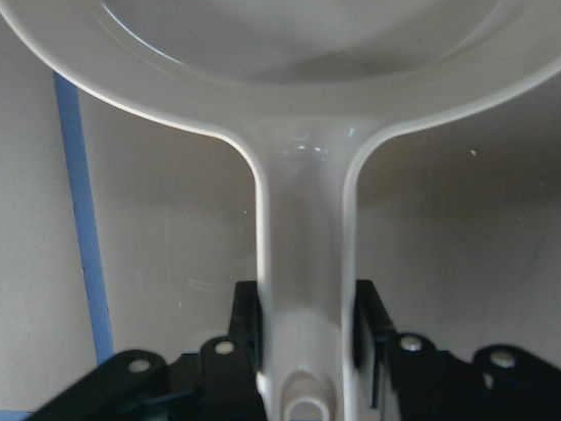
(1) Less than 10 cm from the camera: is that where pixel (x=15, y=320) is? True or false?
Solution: False
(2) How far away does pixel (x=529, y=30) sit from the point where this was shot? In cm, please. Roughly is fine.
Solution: 16 cm
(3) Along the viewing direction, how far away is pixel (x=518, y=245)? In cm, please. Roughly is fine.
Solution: 22 cm
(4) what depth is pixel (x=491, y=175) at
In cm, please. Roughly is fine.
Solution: 21 cm
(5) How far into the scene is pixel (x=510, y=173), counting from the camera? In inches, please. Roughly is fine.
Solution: 8 in
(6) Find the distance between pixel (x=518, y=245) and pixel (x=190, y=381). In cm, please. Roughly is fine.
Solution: 17 cm
